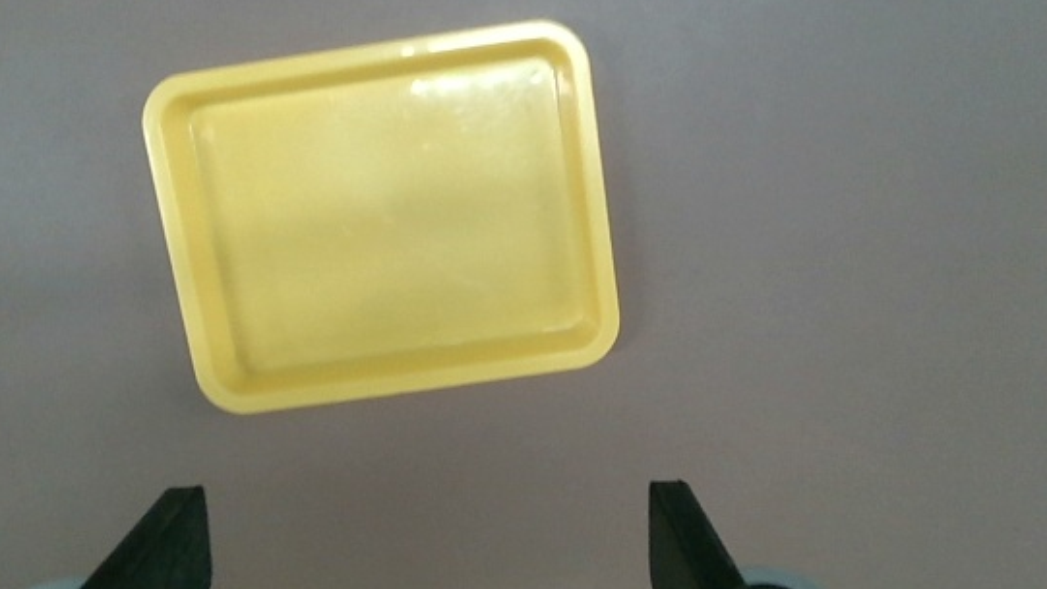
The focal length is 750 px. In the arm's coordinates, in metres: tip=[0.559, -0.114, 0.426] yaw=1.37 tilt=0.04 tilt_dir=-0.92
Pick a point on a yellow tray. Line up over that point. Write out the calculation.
Yellow tray: at (388, 223)
Going straight down, the gripper lands at: (475, 219)
Offset right in the image ≈ -0.069 m
Offset up in the image ≈ -0.003 m
Image right, in the arm's axes = (cos(yaw), sin(yaw)) = (cos(1.37), sin(1.37)) = (0.199, 0.980)
Image up, in the arm's axes = (-sin(yaw), cos(yaw)) = (-0.980, 0.199)
Move = offset right × image right + offset up × image up = -0.069 × (0.199, 0.980) + (-0.003) × (-0.980, 0.199) = (-0.011, -0.068) m
New position = tip + move = (0.559, -0.114) + (-0.011, -0.068) = (0.548, -0.182) m
Length of the move = √((-0.011)² + (-0.068)²) = 0.069 m
Lined up already (within 0.02 m)? 0.069 ≥ 0.02, so no
